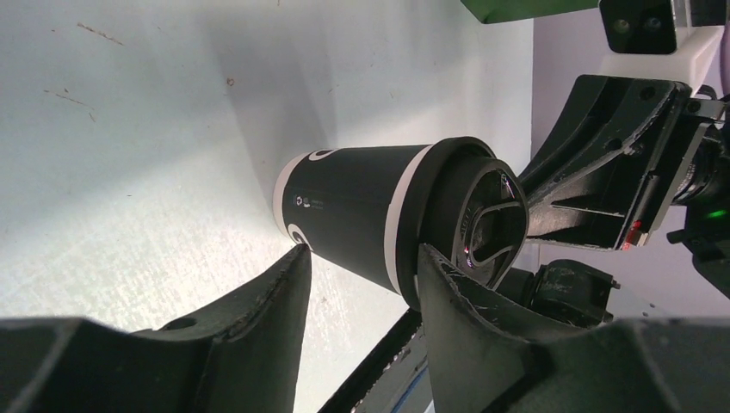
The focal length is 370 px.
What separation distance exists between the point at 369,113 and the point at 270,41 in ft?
0.320

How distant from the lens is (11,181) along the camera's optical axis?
13.2cm

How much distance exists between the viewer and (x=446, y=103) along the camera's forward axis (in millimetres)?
374

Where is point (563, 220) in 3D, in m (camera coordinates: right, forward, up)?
(0.121, 0.226, -0.008)

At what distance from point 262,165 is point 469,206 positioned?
12.2 centimetres

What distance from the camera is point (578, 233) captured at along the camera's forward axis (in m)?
0.230

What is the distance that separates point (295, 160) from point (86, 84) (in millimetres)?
108

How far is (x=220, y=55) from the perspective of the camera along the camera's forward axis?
0.185 meters

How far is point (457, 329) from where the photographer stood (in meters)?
0.082

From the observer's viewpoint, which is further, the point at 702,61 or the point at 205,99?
the point at 702,61

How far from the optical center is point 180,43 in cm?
16.9

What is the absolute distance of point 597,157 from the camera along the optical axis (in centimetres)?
20.8

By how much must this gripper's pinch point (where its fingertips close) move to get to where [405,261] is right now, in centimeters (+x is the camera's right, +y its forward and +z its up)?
(1.7, 0.1, -0.4)

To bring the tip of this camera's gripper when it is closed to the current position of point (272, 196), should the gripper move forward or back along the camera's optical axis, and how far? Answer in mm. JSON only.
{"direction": "forward", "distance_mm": 74}

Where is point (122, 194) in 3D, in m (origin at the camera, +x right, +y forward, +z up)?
(-0.107, 0.160, 0.006)

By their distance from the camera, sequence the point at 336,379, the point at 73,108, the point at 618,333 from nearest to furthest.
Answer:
the point at 618,333, the point at 73,108, the point at 336,379

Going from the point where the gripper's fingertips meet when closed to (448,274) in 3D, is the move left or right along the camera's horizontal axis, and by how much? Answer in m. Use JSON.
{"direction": "right", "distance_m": 0.025}

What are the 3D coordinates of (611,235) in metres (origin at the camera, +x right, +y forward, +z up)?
(0.149, 0.224, -0.017)

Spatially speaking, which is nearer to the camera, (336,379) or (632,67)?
(632,67)

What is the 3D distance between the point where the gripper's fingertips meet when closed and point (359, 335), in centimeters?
19.2

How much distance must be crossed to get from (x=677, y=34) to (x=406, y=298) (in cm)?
21.7

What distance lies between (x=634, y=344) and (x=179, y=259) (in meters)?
0.193

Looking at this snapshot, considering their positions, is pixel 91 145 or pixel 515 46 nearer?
pixel 91 145

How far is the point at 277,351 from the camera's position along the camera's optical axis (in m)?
0.093

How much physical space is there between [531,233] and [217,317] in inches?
7.49

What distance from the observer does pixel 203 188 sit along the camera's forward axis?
0.619 ft

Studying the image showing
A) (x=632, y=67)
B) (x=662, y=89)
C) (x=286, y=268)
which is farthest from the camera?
(x=632, y=67)
